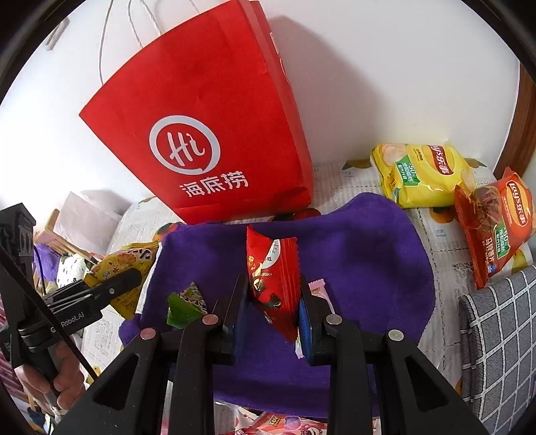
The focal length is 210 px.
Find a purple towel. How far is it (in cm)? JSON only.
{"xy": [367, 253], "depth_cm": 20.8}
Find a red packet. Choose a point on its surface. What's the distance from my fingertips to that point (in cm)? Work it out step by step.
Where the fingertips would meet: pixel (273, 284), depth ~ 12.9 cm
Red packet: pixel (272, 260), depth ~ 10.2 cm
Ahead = object depth - fingertip depth = 10.2 - 12.9 = -2.7 cm
Right of the fingertips ~ -0.1 cm
Down from the fingertips ~ -2.0 cm
Straight-line distance = sqrt(ahead**2 + right**2 + down**2) = sqrt((-2.7)**2 + (-0.1)**2 + (-2.0)**2) = 3.4 cm
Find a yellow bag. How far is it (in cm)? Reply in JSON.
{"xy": [419, 175], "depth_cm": 21.0}
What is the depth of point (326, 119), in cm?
27.2
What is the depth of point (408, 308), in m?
0.14
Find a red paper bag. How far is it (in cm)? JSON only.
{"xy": [200, 115], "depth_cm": 16.2}
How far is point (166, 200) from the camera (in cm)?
28.8
